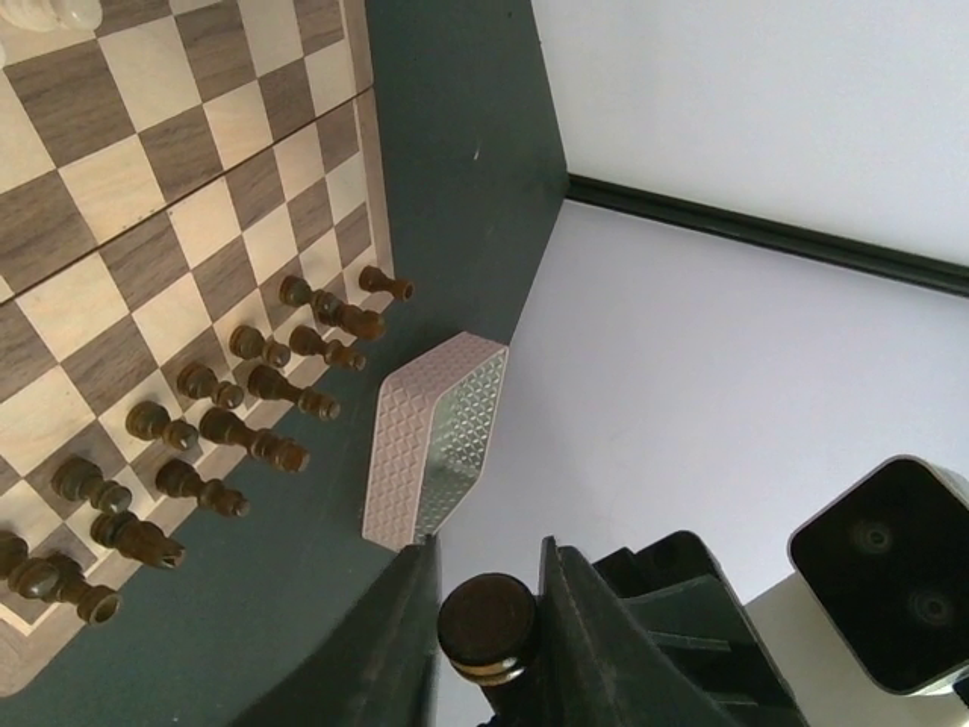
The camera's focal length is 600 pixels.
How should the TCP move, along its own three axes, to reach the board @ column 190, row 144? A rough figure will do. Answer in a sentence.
Relative to the jaws and in their own frame, the board is 116 mm to the left, 51 mm up and 166 mm forward.
